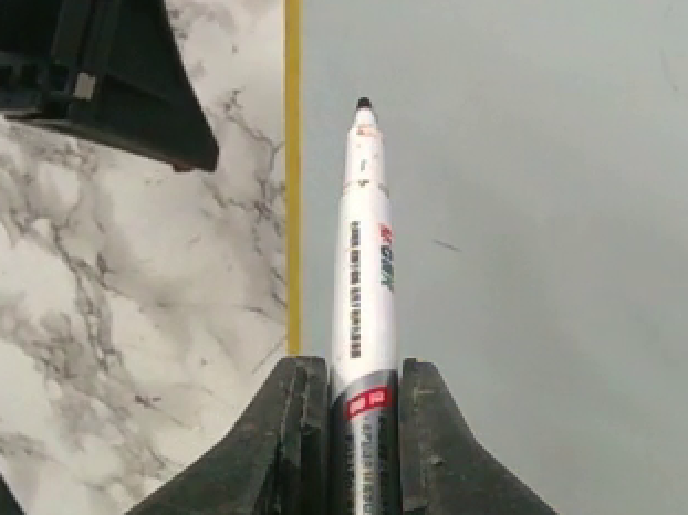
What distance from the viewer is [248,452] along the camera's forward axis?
10.7 centimetres

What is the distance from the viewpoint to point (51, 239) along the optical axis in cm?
53.5

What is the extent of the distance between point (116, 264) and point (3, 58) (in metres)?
0.167

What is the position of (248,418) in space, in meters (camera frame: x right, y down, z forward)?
(-0.011, 0.020, 0.119)

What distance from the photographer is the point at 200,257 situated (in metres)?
0.498

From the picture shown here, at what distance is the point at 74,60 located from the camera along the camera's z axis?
34.9 cm

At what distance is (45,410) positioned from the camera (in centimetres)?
48.1

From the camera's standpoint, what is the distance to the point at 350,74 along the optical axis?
32.0 cm

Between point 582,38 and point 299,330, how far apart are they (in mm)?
171

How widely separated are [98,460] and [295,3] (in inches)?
9.69

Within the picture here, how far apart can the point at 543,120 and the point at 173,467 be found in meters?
0.251

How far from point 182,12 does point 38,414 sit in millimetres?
260

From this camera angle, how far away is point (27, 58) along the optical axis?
0.356 m

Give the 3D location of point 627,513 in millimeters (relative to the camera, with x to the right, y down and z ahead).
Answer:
(98, 88, 324)

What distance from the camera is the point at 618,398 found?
1.010ft

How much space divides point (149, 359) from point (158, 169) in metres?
0.116

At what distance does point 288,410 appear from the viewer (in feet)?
0.403

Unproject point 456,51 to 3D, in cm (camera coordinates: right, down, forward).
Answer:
(3.5, -6.3, 29.2)
